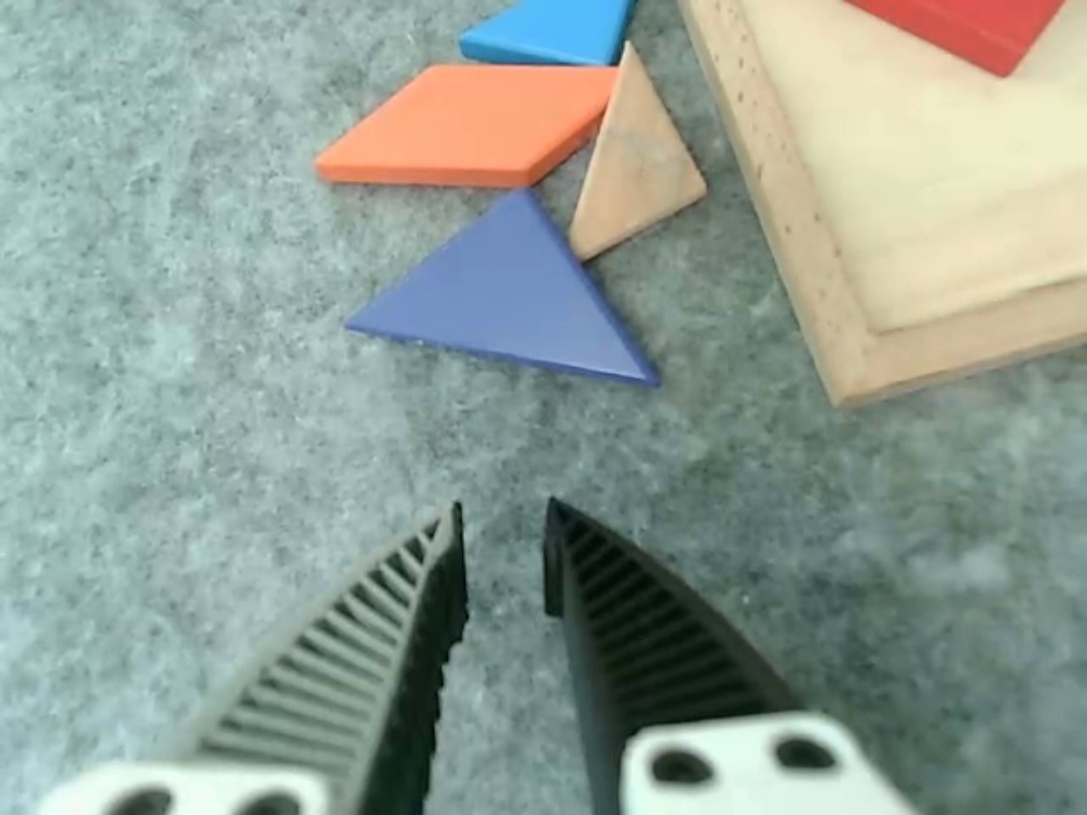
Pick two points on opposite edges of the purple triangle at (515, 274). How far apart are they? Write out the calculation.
True size ~ 3.4 cm
Edges: (501, 358), (530, 191)
Size in the image = sqrt((530 - 501)**2 + (358 - 191)**2) = 169 px
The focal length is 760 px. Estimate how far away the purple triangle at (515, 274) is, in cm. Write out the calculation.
Depth = focal length * true size / size in the image = 760 * 3.4 / 169 = 15.3 cm
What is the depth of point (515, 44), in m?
0.17
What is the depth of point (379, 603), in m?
0.10
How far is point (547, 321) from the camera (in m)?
0.15
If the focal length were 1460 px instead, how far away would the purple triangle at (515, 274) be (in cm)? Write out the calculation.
Depth = focal length * true size / size in the image = 1460 * 3.4 / 169 = 29.4 cm
